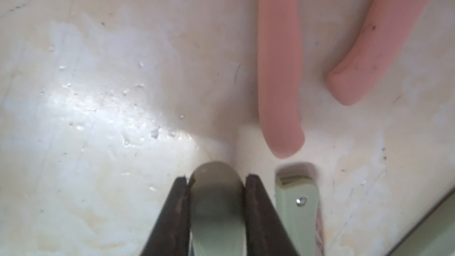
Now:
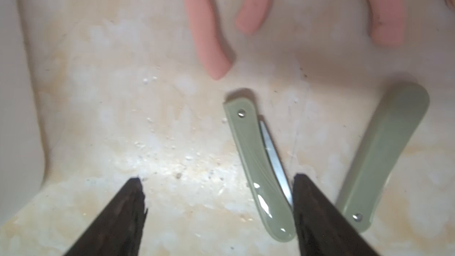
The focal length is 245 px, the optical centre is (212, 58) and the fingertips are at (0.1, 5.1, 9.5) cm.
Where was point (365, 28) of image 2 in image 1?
out of view
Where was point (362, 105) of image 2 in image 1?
[429, 195]
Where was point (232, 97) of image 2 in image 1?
[291, 177]
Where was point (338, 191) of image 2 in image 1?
out of view
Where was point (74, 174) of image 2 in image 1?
[6, 247]
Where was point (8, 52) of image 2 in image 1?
out of view
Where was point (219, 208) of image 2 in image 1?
out of view
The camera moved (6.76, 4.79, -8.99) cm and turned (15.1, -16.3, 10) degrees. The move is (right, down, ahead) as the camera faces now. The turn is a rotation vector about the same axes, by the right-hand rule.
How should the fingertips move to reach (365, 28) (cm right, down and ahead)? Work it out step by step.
Match in image 1: out of view, so can't triangulate
Depth: about 16.7 cm
Right of the camera = (x - centre x) * depth / focal length = (365 - 212) * 16.7 / 245 = 10.4 cm
Down from the camera = (y - centre y) * depth / focal length = (28 - 58) * 16.7 / 245 = -2.0 cm
From the fingertips = (right, down, depth) - fingertips = (10.4, -2.0, 16.7) - (0.1, 5.1, 9.5) = (10.3, -7.1, 7.2) cm
Would closing now pinch that exact spot? no
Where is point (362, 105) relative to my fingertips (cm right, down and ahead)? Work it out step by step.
Match in image 1: (429, 195)
Lens distortion: small
With the camera's turn undone = (429, 195) rotated by (-15.1, 16.3, -10) degrees = (756, 319)
Parallax in x = 756 - 362 = 394 px
Pixels from centre = 756 - 212 = 544 px
Depth = (focal length * move right - pixels from centre * move ahead) / parallax = (245 * 6.76 - 544 * (-8.99)) / 394 = (1656.2 - (-4890.56)) / 394 = 6546.76 / 394 = 16.6 cm
Right of the camera: about 10.2 cm
Down from the camera: about 3.0 cm
From the fingertips = (right, down, depth) - fingertips = (10.2, 3.0, 16.6) - (0.1, 5.1, 9.5) = (10.1, -2.1, 7.1) cm
Would closing now pinch that exact spot? no
